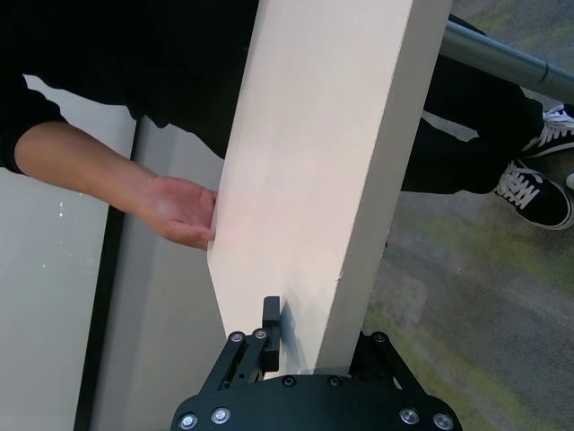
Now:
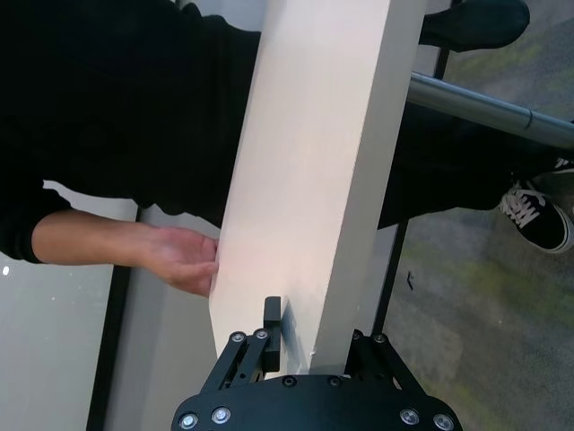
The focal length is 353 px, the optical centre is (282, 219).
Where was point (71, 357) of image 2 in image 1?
[67, 302]
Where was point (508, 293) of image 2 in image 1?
[468, 243]
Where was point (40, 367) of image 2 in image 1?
[39, 310]
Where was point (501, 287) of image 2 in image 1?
[463, 239]
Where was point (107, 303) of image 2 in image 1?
[100, 252]
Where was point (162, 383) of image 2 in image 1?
[153, 329]
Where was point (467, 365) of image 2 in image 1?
[430, 309]
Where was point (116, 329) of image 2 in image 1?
[109, 276]
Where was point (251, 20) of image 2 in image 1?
out of view
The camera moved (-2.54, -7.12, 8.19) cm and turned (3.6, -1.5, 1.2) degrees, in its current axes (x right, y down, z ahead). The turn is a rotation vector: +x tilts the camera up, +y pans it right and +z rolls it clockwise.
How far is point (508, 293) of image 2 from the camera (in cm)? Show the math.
In image 1: (468, 243)
Lens distortion: small
Without the rotation = (468, 243) rotated by (-3.6, 1.5, -1.2) degrees = (482, 262)
Parallax in y = 262 - 293 = -31 px
Pixels from centre = 262 - 219 = 43 px
Depth = (focal length * move down - pixels from centre * move ahead) / parallax = (353 * (-7.12) - 43 * 8.19) / (-31) = (-2513.36 - 352.17) / (-31) = -2865.53 / (-31) = 92.4 cm
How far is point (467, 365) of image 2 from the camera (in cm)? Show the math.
In image 1: (430, 309)
Lens distortion: small
Without the rotation = (430, 309) rotated by (-3.6, 1.5, -1.2) degrees = (446, 331)
Parallax in y = 331 - 365 = -34 px
Pixels from centre = 331 - 219 = 112 px
Depth = (focal length * move down - pixels from centre * move ahead) / parallax = (353 * (-7.12) - 112 * 8.19) / (-34) = (-2513.36 - 917.28) / (-34) = -3430.64 / (-34) = 100.9 cm
